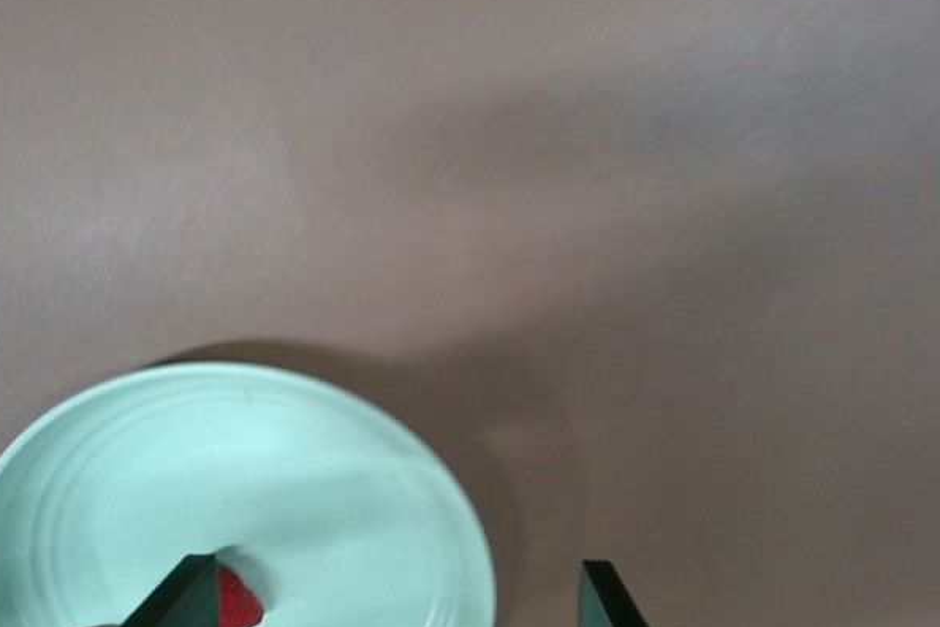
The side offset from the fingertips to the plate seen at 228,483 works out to 7 cm left.
